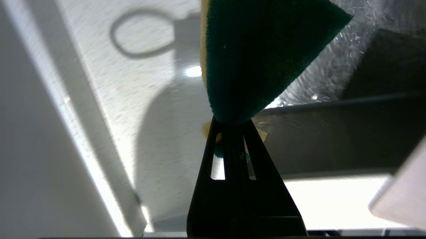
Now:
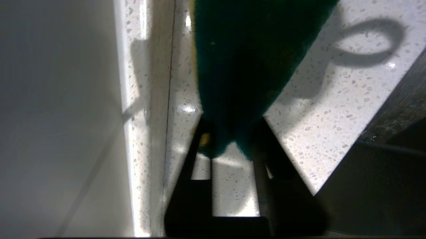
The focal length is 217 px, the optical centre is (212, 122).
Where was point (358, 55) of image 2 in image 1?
[177, 25]
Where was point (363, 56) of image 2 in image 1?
[180, 24]
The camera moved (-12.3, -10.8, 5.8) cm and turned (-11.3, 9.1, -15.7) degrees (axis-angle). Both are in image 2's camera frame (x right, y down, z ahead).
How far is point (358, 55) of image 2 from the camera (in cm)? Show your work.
In image 1: (177, 25)
Lens distortion: small
Without the rotation = (177, 25) rotated by (11.3, -9.1, 15.7) degrees = (173, -48)
Parallax in x = 173 − 358 = -185 px
Pixels from centre = 173 − 212 = -39 px
Depth = (focal length × move right − pixels from centre × move ahead) / parallax = (217 × (-12.3) − (-39) × 5.8) / (-185) = (-2669.1 − (-226.2)) / (-185) = -2442.9 / (-185) = 13.2 cm
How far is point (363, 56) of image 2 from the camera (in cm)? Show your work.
In image 1: (180, 24)
Lens distortion: small
Without the rotation = (180, 24) rotated by (11.3, -9.1, 15.7) degrees = (177, -48)
Parallax in x = 177 − 363 = -186 px
Pixels from centre = 177 − 212 = -35 px
Depth = (focal length × move right − pixels from centre × move ahead) / parallax = (217 × (-12.3) − (-35) × 5.8) / (-186) = (-2669.1 − (-203)) / (-186) = -2466.1 / (-186) = 13.3 cm
